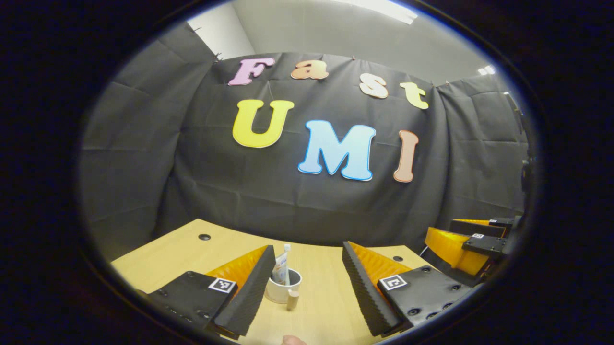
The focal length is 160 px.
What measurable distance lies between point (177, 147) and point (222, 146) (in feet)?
1.408

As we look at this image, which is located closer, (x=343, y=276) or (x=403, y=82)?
(x=343, y=276)

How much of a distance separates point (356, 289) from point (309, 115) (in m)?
0.969

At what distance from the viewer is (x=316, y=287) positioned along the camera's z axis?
0.404m

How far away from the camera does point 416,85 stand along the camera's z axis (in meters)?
0.891

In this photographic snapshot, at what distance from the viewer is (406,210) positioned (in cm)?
87.7

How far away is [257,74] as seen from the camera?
879 millimetres

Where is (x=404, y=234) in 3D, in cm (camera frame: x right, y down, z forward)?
(69.9, 46.2, 87.5)

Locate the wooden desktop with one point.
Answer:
[325, 312]

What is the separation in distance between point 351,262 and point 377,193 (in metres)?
0.871

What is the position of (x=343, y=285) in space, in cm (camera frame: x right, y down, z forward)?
(13.5, 45.2, 41.9)

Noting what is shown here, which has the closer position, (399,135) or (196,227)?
(196,227)

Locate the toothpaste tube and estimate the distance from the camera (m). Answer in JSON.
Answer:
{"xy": [279, 268], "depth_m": 0.344}

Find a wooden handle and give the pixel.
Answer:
[292,302]

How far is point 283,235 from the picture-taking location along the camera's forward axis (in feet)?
2.775

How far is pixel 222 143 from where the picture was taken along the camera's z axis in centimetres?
84.6

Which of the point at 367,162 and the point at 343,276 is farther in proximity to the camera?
the point at 367,162

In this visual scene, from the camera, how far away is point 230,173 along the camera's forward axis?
84.3 centimetres

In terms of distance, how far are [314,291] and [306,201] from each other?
1.823ft

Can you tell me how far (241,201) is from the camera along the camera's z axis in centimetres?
84.0
